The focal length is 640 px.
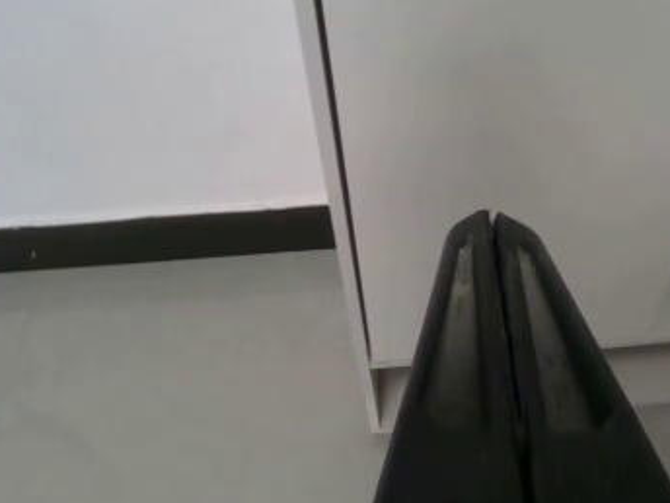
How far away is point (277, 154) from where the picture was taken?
2.140ft

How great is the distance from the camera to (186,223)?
28.09 inches

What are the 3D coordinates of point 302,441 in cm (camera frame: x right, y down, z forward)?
(-2.9, 18.0, 61.3)

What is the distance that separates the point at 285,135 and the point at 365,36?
0.352m

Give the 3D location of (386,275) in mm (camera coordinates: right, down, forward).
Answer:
(34, 15, 414)

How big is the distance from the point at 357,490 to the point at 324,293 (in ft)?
0.706

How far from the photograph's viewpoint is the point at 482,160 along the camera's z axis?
344 mm

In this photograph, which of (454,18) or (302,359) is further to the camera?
(302,359)

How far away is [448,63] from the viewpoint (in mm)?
299

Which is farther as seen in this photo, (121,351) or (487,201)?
(121,351)

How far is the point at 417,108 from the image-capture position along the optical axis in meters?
0.318

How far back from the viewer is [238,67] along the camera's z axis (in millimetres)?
586

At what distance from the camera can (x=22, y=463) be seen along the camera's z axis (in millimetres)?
639

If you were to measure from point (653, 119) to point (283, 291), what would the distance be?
0.464 meters

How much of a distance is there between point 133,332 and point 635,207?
528 mm

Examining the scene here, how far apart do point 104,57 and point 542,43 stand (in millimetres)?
421

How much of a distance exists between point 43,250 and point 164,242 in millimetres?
127

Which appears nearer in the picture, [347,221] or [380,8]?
[380,8]

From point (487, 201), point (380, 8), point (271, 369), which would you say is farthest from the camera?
point (271, 369)

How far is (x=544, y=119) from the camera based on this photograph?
32.3 cm

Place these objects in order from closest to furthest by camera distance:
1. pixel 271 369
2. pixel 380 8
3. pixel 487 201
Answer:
1. pixel 380 8
2. pixel 487 201
3. pixel 271 369

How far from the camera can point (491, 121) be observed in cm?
32.4

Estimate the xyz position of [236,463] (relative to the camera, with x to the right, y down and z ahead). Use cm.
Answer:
(-9.0, 19.7, 60.9)
